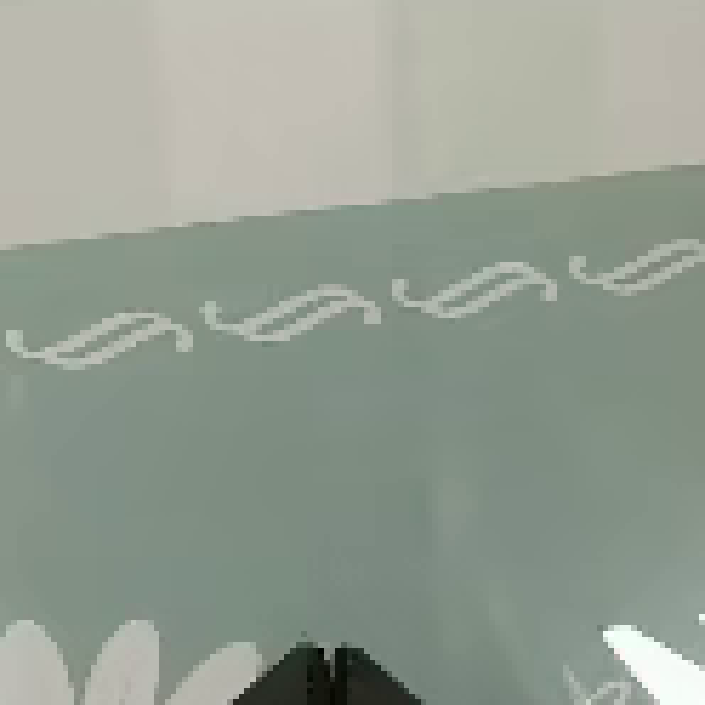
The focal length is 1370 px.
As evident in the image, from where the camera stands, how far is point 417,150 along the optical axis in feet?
0.83

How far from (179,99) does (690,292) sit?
0.11m

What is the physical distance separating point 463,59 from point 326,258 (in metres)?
0.04

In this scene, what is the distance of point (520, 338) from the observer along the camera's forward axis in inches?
10.57

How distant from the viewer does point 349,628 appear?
10.95 inches

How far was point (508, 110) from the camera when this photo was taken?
0.26 metres

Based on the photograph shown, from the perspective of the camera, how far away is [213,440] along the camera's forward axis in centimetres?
26.0

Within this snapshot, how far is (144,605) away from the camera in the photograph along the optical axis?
26.6cm

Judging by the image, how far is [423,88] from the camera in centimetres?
25.0

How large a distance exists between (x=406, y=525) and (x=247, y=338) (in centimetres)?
5.2

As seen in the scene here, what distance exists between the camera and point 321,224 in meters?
0.25

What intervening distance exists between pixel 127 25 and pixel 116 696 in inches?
5.08

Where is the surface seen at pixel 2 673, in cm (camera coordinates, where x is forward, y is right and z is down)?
(26.4, -6.9, 6.3)

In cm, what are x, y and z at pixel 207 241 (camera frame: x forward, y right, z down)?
(24.9, -2.6, -2.0)

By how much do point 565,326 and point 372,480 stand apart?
0.159ft

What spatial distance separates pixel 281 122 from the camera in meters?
0.25

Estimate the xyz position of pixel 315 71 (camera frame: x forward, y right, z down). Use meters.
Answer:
(0.245, -0.006, -0.049)

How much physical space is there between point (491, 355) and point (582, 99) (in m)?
0.05
